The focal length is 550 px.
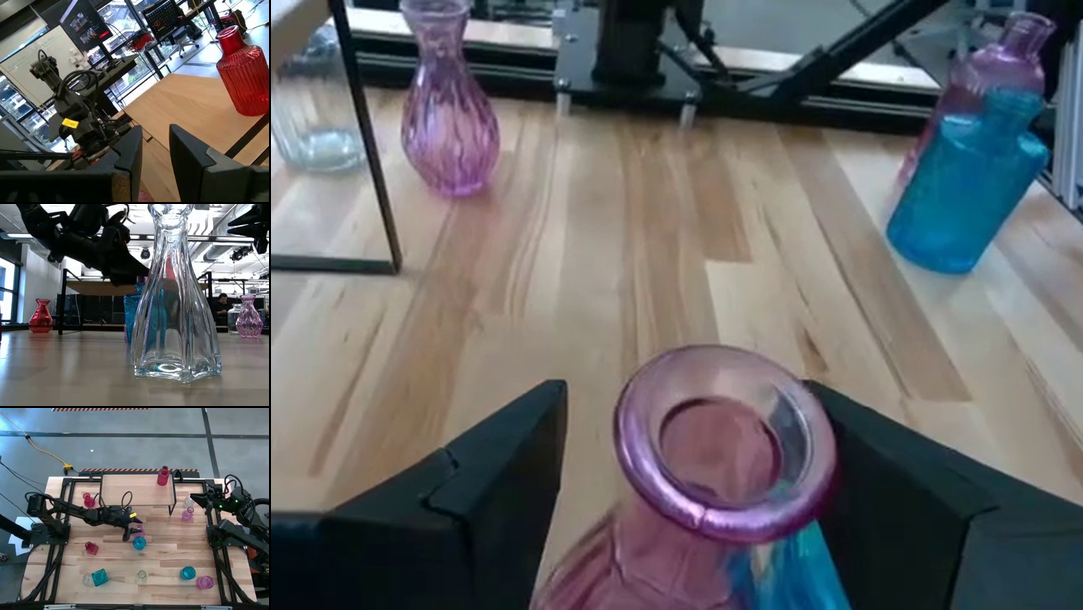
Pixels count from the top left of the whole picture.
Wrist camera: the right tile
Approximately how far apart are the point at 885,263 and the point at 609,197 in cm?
19.2

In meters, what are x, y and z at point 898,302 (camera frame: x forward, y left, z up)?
(0.348, -0.135, 0.002)

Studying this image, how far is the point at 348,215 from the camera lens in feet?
1.063

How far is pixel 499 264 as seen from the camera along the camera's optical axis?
0.314 m

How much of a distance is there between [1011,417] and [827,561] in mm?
203

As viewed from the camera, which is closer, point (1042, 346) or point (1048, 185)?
point (1042, 346)

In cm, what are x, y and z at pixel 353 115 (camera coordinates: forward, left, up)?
(34.8, 21.6, 12.6)

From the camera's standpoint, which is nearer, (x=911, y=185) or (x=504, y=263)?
(x=504, y=263)

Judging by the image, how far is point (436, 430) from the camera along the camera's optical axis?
23.1cm

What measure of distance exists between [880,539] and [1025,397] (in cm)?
27.9

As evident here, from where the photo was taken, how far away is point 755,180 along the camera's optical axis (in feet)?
1.409

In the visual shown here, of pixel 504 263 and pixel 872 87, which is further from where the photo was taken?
pixel 872 87

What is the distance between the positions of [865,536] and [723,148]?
41.4cm

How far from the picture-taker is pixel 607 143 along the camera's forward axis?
1.430ft

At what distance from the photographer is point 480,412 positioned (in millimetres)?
241

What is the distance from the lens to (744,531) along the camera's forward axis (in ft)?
0.249

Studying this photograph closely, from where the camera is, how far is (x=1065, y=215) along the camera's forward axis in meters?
0.465
